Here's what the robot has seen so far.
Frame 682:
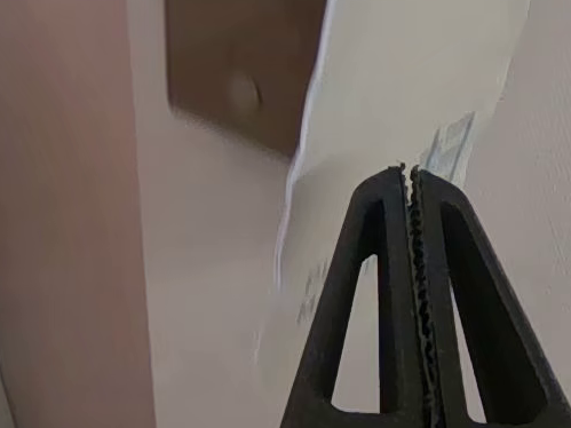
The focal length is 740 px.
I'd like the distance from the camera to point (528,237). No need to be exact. 0.25 metres.
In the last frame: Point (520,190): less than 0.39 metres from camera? Yes.
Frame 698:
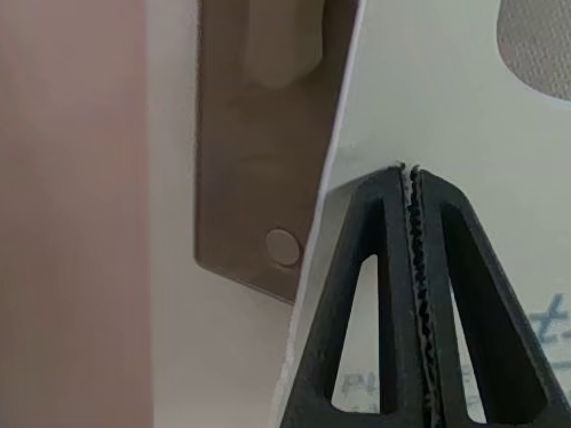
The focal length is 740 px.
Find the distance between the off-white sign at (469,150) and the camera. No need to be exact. 0.14 metres.
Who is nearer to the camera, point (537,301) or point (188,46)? Point (537,301).
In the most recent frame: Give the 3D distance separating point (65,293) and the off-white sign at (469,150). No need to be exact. 0.41 metres.
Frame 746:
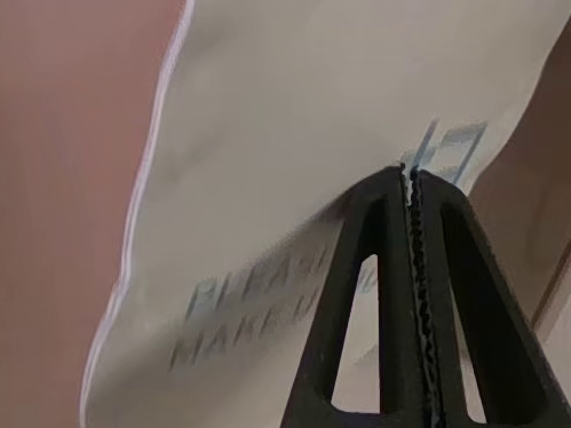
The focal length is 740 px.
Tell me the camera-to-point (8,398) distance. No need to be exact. 0.47 metres.
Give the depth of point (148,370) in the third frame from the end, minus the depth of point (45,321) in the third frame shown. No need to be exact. 0.22 metres.
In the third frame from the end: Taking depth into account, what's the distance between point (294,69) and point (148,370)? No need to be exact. 0.46 metres.
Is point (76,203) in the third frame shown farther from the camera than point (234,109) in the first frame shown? Yes.
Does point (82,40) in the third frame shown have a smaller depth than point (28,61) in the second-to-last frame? Yes.
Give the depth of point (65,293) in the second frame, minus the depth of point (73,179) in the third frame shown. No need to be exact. 0.14 metres.
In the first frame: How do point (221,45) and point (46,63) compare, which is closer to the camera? Point (221,45).
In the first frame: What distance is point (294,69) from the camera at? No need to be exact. 0.25 metres.
